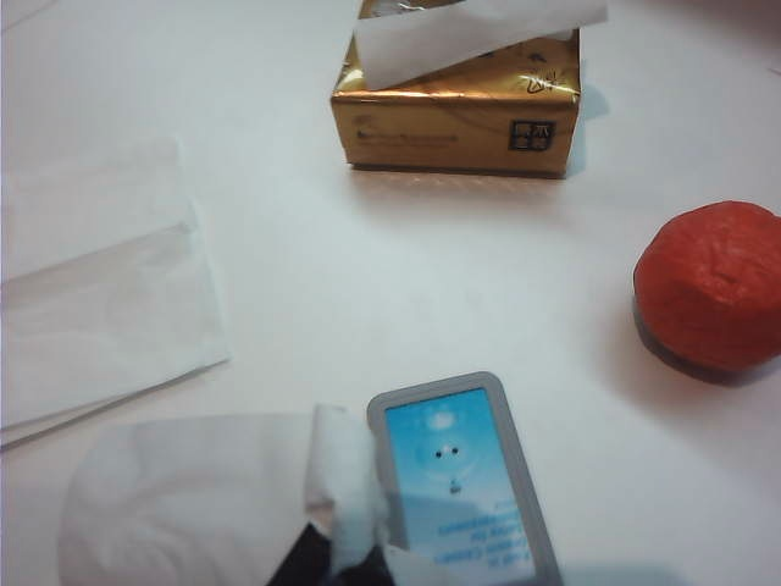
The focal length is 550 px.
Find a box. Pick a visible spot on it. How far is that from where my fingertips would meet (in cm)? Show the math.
Where the fingertips would meet: pixel (345, 507), depth ≈ 9.6 cm
Box: pixel (497, 112), depth ≈ 29.5 cm
Forward = object depth - fingertip depth = 29.5 - 9.6 = 19.9 cm
Right of the fingertips ≈ 6.2 cm
Down from the fingertips ≈ -13.2 cm
Straight-line distance = √(forward² + right² + down²) = √(19.9² + 6.2² + (-13.2)²) = 24.7 cm
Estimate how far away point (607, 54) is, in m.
0.38
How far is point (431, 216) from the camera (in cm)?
32.9
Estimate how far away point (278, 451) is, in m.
0.15
